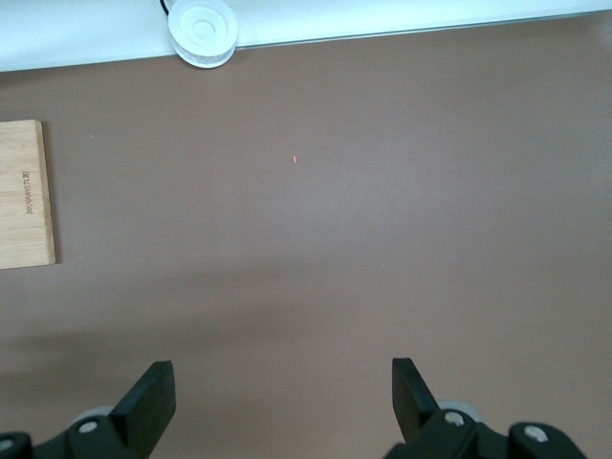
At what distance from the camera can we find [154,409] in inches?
5.11

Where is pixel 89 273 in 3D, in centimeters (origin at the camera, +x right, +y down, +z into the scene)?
(-36.5, 7.1, 61.1)

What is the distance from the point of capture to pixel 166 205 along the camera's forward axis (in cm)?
61.2

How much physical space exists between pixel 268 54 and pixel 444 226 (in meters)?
0.409

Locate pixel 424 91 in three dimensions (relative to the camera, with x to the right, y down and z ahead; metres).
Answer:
(0.193, -0.233, 0.614)

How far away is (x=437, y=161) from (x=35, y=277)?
2.285 ft

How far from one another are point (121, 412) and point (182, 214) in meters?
0.528

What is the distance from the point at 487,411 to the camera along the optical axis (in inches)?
24.19

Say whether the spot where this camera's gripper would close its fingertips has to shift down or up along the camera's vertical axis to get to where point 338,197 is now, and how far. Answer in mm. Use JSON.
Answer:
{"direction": "up", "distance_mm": 115}

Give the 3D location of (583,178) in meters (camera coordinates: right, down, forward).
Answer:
(0.462, -0.089, 0.615)

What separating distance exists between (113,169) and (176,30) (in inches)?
9.65

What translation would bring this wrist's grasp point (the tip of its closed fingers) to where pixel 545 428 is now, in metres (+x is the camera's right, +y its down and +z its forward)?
(0.073, -0.008, -0.068)

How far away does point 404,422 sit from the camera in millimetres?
131

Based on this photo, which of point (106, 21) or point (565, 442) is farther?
point (106, 21)

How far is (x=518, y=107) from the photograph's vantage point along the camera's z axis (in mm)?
614

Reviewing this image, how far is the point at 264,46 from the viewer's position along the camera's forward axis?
0.612 m

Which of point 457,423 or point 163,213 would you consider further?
point 163,213

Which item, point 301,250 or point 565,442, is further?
point 301,250

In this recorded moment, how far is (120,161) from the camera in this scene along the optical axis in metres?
0.611

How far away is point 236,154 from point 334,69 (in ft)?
0.706

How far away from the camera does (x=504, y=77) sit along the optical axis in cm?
61.4

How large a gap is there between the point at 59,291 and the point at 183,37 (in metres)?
0.459

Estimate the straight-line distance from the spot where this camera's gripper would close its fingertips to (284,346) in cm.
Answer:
46.9

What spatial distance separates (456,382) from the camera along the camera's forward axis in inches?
24.19

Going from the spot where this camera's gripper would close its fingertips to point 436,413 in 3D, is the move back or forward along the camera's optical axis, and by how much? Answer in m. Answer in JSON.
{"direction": "back", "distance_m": 0.054}
